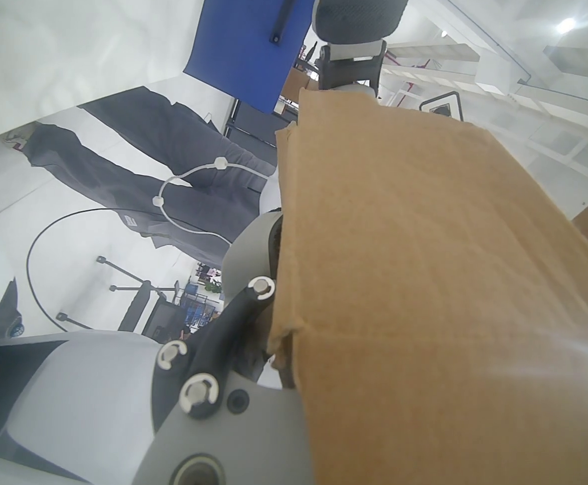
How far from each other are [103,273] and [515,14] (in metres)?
8.093

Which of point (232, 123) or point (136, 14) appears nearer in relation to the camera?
point (136, 14)

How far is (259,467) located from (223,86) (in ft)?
2.008

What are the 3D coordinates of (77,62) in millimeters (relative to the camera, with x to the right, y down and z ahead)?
(-199, -165, 195)

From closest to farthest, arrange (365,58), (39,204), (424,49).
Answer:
(365,58) → (39,204) → (424,49)

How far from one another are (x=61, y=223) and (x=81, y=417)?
151.2 centimetres

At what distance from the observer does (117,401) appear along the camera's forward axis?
0.291 metres

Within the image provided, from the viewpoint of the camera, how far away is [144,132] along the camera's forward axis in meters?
0.791

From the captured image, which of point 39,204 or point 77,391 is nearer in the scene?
point 77,391

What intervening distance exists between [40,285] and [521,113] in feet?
26.855

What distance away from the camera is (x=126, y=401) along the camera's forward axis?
29.4cm

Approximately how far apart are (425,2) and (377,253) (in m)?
7.222

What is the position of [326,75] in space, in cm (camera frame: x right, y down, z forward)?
(2.4, -12.3, 17.0)

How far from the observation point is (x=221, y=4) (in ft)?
1.298

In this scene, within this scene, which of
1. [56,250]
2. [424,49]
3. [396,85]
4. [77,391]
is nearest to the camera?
[77,391]

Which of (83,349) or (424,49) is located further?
(424,49)

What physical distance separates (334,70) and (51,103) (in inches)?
9.63

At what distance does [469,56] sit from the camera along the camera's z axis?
205.80 inches

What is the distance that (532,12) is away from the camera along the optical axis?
3794mm

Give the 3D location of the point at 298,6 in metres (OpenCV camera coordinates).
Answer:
(0.009, -0.455, 0.426)

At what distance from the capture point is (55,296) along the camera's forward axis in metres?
1.458

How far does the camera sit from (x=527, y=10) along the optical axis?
12.525 ft

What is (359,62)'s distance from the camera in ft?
0.539
